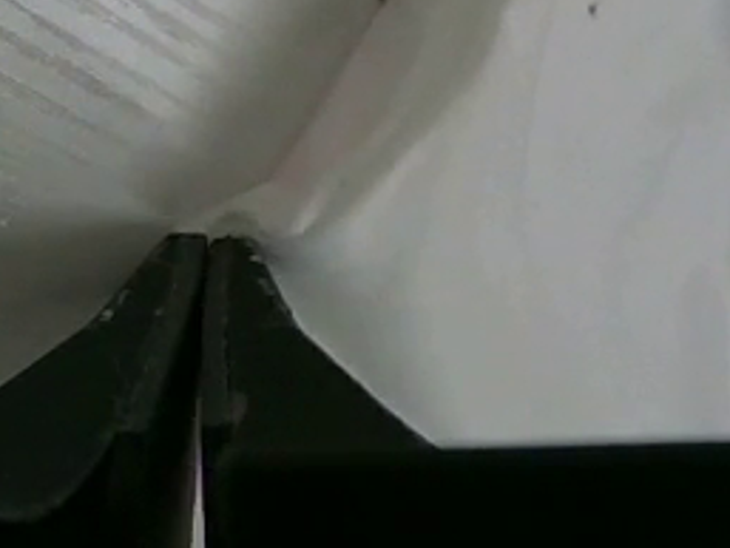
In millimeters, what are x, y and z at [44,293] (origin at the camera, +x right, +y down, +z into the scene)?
(-41, 3, 139)

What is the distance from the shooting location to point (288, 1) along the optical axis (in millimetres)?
151

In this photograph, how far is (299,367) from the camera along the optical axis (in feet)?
0.319

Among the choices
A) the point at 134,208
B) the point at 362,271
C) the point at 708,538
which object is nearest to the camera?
the point at 708,538

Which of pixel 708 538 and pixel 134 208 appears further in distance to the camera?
pixel 134 208

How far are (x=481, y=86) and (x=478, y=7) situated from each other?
13 millimetres

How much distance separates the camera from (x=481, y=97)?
181mm

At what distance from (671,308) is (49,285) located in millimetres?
150

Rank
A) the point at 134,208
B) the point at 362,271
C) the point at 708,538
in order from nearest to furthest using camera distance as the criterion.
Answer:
the point at 708,538 < the point at 134,208 < the point at 362,271

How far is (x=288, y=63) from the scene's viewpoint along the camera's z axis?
0.507 feet

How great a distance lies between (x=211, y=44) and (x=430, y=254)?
0.191ft

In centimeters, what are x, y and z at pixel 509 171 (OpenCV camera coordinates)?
(2.5, -1.8, 19.6)

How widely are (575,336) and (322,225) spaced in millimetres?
79

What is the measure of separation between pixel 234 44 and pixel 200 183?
0.020 m

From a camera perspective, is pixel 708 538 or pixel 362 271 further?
pixel 362 271

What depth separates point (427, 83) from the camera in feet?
0.564

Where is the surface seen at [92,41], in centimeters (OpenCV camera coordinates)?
(-3.4, -2.9, 13.2)

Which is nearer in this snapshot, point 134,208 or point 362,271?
point 134,208

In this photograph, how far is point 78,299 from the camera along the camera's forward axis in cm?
14.3

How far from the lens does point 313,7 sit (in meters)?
0.154

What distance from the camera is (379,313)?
0.597 ft

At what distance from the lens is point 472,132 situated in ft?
0.600
